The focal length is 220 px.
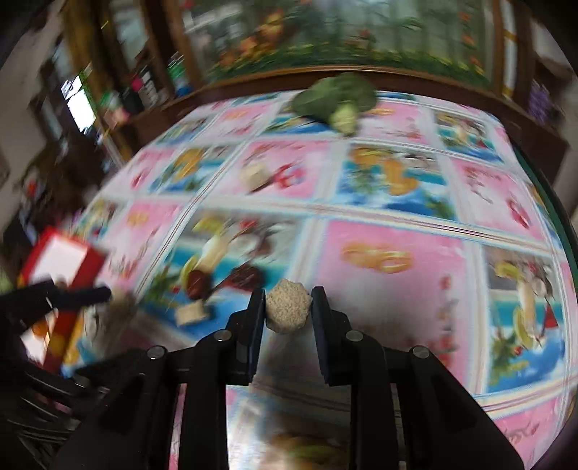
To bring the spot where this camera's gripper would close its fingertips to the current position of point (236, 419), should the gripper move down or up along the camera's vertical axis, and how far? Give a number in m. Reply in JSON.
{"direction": "down", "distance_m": 0.076}

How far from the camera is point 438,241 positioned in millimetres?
156

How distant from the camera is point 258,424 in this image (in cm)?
9.9

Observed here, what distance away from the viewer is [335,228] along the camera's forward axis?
0.184 m

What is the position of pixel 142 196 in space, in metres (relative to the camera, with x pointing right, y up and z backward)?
(-0.224, 0.065, -0.290)

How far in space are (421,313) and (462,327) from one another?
0.036 metres

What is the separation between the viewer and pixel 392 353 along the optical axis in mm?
70

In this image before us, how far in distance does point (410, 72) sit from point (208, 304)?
122.5 cm

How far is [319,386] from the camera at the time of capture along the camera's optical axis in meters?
0.111

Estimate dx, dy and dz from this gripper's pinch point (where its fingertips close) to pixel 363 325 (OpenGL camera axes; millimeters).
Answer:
(48, -20, -1)

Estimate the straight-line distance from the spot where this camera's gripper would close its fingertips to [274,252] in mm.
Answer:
57

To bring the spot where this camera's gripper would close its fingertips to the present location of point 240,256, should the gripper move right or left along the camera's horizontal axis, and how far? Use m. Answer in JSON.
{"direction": "left", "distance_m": 0.040}

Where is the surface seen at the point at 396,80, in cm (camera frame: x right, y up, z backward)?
(53.5, 77.3, -78.4)

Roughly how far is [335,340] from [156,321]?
6.04 inches

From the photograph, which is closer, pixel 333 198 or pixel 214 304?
pixel 214 304

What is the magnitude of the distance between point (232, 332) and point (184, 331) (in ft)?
0.302

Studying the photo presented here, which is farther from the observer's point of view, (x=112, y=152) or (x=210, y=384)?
(x=112, y=152)

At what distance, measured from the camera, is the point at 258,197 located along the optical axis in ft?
0.746

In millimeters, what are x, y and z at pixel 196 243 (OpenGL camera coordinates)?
(-87, -5, -203)

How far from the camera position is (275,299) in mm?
114

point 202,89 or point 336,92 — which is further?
point 202,89

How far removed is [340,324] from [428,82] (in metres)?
1.211

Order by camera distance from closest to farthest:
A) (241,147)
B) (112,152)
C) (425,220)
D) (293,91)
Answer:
1. (425,220)
2. (241,147)
3. (293,91)
4. (112,152)

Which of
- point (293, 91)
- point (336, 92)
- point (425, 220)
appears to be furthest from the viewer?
point (293, 91)

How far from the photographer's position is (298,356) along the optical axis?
0.412ft

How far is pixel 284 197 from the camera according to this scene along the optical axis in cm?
22.0

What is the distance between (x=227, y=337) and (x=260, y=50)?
1.356 m
